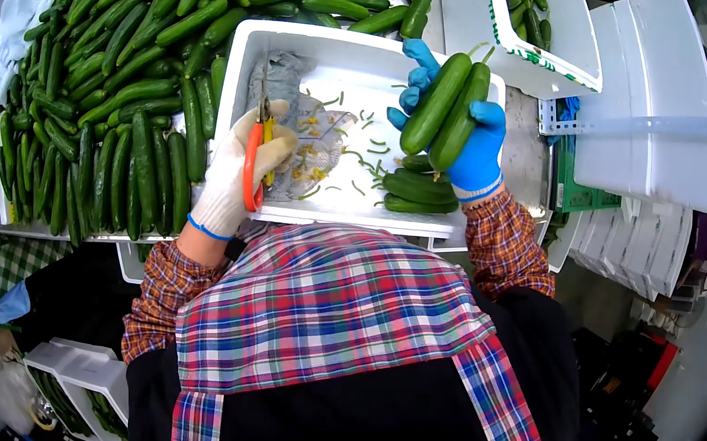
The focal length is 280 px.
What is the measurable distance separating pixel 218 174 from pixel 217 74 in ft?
0.581

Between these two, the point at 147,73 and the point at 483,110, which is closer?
the point at 483,110

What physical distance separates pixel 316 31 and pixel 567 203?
2.182 ft

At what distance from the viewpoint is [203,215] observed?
0.892ft

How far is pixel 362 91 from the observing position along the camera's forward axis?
0.441m

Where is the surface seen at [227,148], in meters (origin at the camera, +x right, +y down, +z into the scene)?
(-0.137, -0.077, 0.277)

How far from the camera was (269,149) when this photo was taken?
0.906ft

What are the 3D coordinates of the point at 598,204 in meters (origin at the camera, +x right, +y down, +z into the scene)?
(0.683, -0.029, 0.561)

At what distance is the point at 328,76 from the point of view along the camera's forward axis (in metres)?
0.425

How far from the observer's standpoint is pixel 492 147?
0.289 m

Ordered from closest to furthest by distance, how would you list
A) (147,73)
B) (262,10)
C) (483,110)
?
(483,110), (147,73), (262,10)

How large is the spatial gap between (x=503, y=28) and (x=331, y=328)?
43.7 cm

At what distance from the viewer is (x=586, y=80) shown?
13.02 inches

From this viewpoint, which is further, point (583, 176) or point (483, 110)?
point (583, 176)

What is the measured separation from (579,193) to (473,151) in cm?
52.9

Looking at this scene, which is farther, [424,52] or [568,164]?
[568,164]

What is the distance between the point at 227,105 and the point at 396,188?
0.909ft

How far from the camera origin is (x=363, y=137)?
458mm

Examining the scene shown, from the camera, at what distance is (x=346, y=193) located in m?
0.467

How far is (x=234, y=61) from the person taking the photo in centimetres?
29.9

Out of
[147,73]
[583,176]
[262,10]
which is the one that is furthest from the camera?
[583,176]

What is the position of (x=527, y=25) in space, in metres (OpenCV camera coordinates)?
(0.393, -0.418, 0.417)

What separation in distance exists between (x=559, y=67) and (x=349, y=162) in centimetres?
40.6
